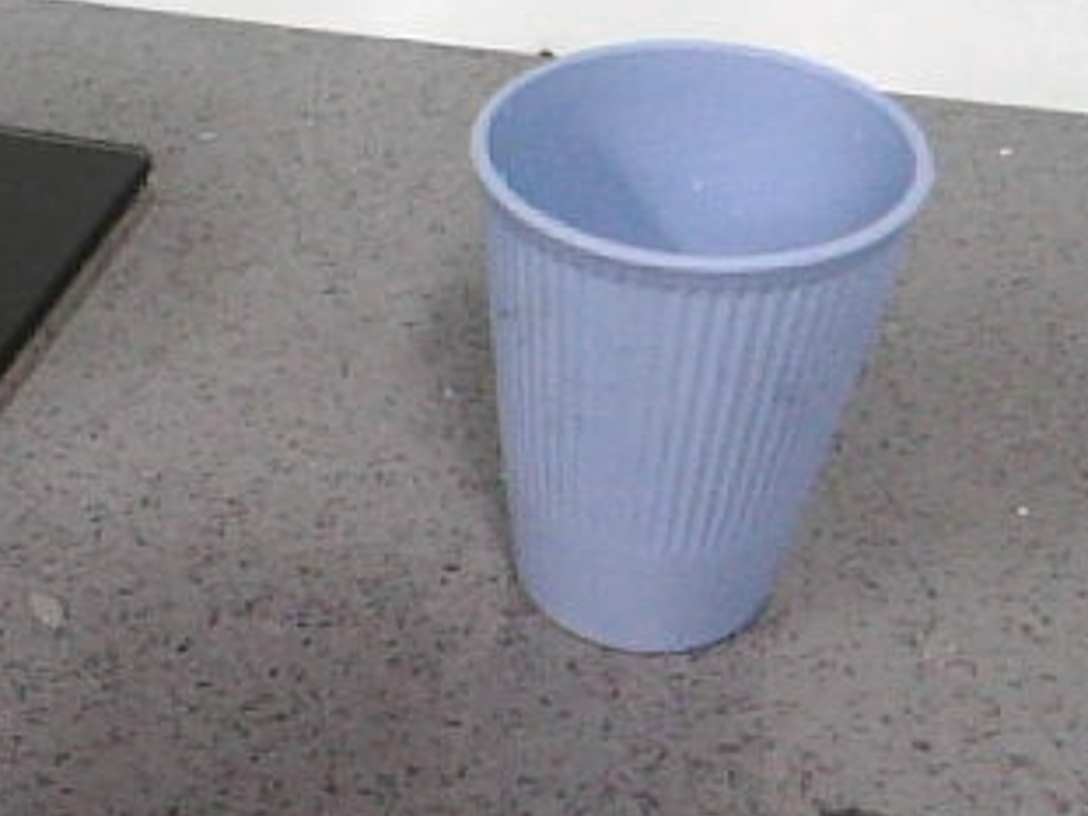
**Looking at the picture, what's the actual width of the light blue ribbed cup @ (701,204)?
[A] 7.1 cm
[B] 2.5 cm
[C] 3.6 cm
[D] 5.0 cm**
[A] 7.1 cm

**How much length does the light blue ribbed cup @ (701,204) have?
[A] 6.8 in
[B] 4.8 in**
[B] 4.8 in

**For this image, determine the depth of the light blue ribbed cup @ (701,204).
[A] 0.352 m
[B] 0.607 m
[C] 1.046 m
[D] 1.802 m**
[A] 0.352 m

